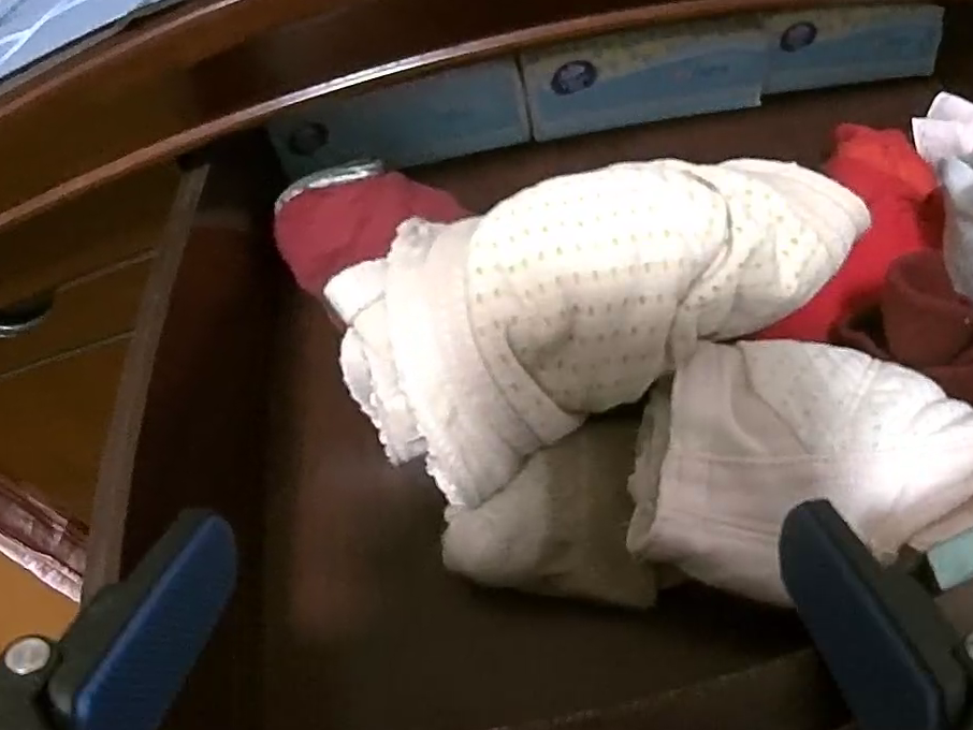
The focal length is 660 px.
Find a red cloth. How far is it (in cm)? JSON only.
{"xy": [328, 229], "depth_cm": 24.9}
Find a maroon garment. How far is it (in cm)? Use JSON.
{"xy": [925, 325], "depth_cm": 15.9}
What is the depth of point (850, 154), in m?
0.229
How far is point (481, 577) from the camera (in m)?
0.166
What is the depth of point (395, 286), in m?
0.157
